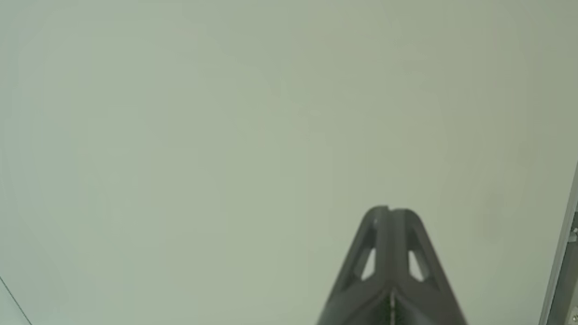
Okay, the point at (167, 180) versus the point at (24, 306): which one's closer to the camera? The point at (167, 180).
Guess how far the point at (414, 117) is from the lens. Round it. 0.77 m.
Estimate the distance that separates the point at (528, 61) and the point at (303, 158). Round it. 0.42 m.
